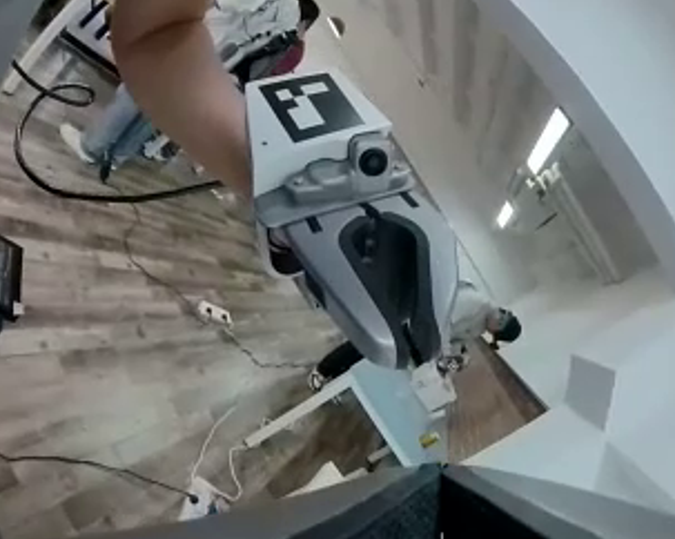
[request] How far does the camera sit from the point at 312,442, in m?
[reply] 2.034 m
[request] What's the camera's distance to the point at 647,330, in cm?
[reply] 78.8 cm
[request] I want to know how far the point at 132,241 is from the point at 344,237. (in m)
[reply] 1.977 m
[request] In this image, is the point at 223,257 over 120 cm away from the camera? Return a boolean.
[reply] True
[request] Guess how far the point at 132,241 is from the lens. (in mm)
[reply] 1812 mm
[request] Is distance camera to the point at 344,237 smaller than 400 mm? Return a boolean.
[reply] True
